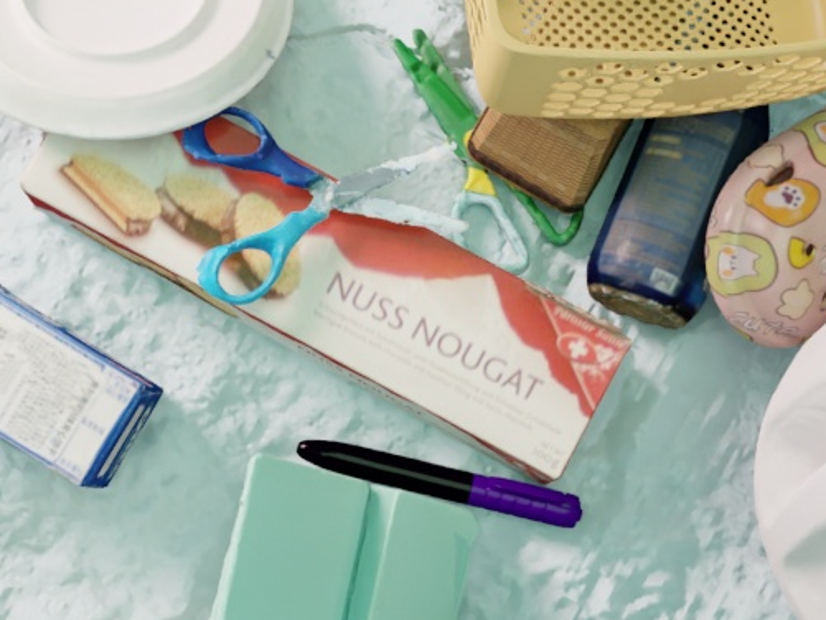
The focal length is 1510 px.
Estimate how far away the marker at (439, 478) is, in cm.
69.0
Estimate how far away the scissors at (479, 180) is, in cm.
70.5
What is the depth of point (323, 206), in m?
0.648
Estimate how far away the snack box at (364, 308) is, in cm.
68.1
